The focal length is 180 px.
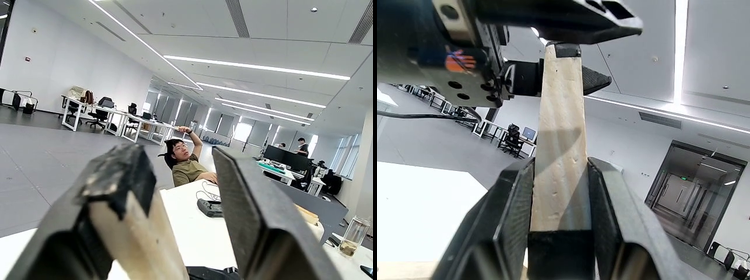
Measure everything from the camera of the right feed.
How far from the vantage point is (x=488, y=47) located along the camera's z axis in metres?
0.100

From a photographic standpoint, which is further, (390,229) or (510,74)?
(390,229)

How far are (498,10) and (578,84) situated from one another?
5.9 centimetres

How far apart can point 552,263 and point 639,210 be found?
4.7cm

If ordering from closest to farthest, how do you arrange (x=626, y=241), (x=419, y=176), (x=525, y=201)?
(x=626, y=241) < (x=525, y=201) < (x=419, y=176)

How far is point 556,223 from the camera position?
0.082 meters

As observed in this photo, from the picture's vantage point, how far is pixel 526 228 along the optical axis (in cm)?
7.9

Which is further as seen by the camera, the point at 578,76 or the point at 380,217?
the point at 380,217

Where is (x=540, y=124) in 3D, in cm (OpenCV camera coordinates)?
(-1.3, -1.5, 10.3)

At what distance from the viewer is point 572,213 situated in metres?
0.084

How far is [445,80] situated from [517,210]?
9.1 centimetres

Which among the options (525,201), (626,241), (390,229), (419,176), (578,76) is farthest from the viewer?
(419,176)

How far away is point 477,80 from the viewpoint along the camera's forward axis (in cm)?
10.6

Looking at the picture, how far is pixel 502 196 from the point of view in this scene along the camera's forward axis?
0.209 feet

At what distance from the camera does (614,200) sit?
62 mm

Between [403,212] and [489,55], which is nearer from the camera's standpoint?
[489,55]

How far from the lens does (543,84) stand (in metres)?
0.114

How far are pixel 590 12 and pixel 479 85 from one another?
79 millimetres

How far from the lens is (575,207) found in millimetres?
85

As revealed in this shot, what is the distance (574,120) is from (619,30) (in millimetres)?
47

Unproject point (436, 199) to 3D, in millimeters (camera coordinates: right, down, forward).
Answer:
(-343, 132, 480)

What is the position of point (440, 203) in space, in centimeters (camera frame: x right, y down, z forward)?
(-32.7, 14.1, 47.2)
